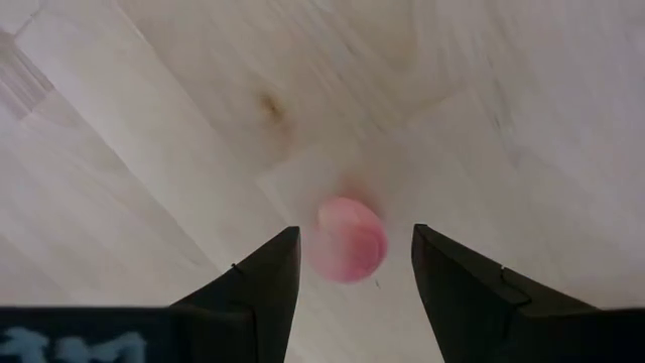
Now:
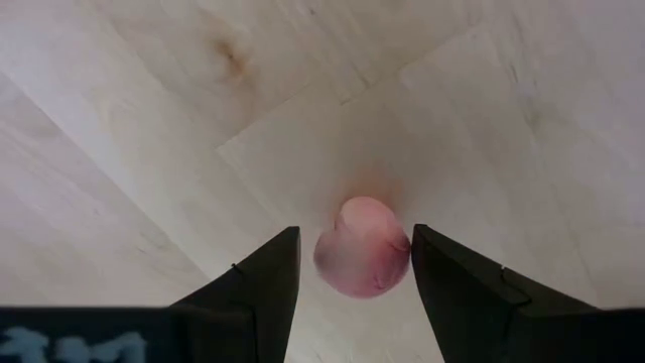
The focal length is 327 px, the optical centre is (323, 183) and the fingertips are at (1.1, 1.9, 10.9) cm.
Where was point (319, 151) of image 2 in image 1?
[340, 182]
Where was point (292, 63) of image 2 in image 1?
[323, 114]
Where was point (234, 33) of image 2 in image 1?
[277, 90]
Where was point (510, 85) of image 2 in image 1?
[493, 130]
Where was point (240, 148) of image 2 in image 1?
[276, 180]
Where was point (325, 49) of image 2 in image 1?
[349, 104]
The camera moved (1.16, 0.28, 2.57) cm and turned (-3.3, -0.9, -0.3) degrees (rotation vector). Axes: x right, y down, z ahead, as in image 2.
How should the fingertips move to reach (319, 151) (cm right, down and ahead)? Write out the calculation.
Match in image 1: (340, 182)
Lens distortion: small
Corrected for the turn = (340, 182) rotated by (3.3, 0.9, 0.3) degrees = (345, 163)
Shift in x = 345 − 319 = 26 px
Pixels from centre = 345 − 323 = 22 px
Depth = (focal length × move right − pixels from centre × move ahead) ÷ shift = (327 × 1.16 − 22 × 2.57) ÷ 26 = (379.32 − 56.54) ÷ 26 = 322.78 ÷ 26 = 12.4 cm
Right of the camera = (x − centre x) × depth ÷ focal length = (319 − 323) × 12.4 ÷ 327 = -0.2 cm
Down from the camera = (y − centre y) × depth ÷ focal length = (151 − 183) × 12.4 ÷ 327 = -1.2 cm
From the fingertips = (right, down, depth) − fingertips = (-0.2, -1.2, 12.4) − (1.1, 1.9, 10.9) = (-1.3, -3.1, 1.5) cm
If I closed now, would that point be between the fingertips? no
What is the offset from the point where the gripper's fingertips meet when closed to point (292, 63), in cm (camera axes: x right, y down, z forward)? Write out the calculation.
Match in image 1: (323, 114)
Lens distortion: small
Corrected for the turn = (323, 114) rotated by (3.3, 0.9, 0.3) degrees = (329, 94)
Shift in x = 329 − 292 = 37 px
Pixels from centre = 329 − 323 = 6 px
Depth = (focal length × move right − pixels from centre × move ahead) ÷ shift = (327 × 1.16 − 6 × 2.57) ÷ 37 = (379.32 − 15.42) ÷ 37 = 363.9 ÷ 37 = 9.8 cm
Right of the camera = (x − centre x) × depth ÷ focal length = (292 − 323) × 9.8 ÷ 327 = -0.9 cm
Down from the camera = (y − centre y) × depth ÷ focal length = (63 − 183) × 9.8 ÷ 327 = -3.6 cm
From the fingertips = (right, down, depth) − fingertips = (-0.9, -3.6, 9.8) − (1.1, 1.9, 10.9) = (-2.0, -5.5, -1.1) cm
If I closed now, would that point be between the fingertips? no
